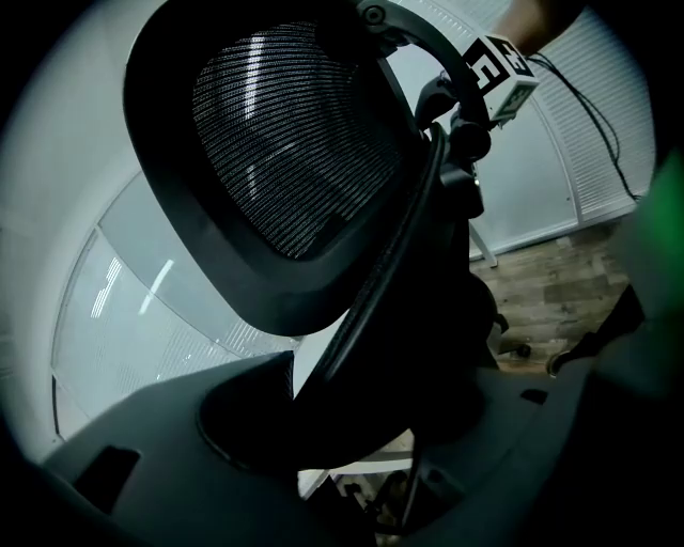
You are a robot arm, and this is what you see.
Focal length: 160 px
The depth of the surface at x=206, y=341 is 65 cm.
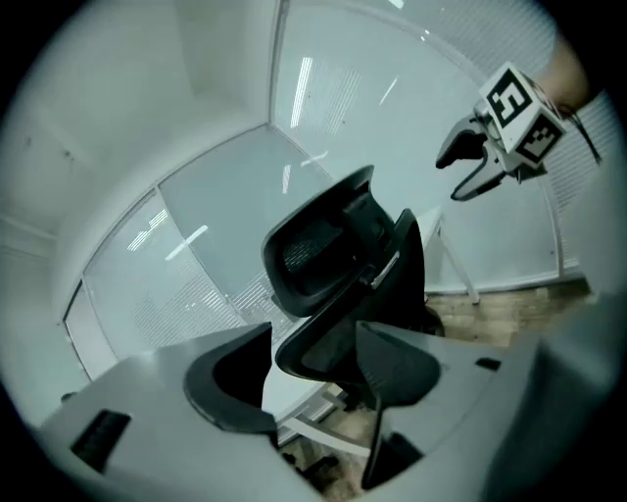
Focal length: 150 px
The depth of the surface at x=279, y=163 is 120 cm.
